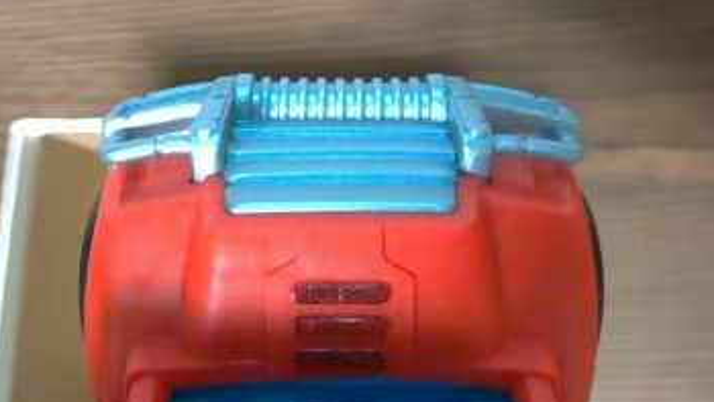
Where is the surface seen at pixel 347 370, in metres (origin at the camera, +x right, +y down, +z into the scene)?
(-0.001, 0.018, 0.071)

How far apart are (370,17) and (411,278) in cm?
30.5

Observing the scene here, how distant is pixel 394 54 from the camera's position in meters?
0.352

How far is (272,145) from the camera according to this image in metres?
0.076

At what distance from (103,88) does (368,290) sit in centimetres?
35.0

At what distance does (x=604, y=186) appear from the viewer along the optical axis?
325mm

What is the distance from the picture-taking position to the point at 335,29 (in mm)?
359

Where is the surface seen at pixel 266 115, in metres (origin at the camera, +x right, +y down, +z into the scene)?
(-0.011, -0.010, 0.080)

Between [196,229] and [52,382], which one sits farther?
[52,382]

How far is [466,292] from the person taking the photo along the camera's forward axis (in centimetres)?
7.1

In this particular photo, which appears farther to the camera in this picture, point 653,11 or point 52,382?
point 653,11

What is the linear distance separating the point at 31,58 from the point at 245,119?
0.366m

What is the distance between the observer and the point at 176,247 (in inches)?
2.85

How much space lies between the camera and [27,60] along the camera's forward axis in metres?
0.390

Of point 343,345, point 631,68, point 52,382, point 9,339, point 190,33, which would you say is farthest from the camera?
point 190,33

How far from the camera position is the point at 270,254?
0.071 m

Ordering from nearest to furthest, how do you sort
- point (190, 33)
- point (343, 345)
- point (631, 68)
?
point (343, 345) < point (631, 68) < point (190, 33)

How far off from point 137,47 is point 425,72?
166 mm

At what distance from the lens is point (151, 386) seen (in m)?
0.069

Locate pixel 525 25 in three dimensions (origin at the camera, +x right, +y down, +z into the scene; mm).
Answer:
(85, -89, 342)

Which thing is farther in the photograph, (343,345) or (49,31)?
(49,31)

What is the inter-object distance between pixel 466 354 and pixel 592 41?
30.0 cm
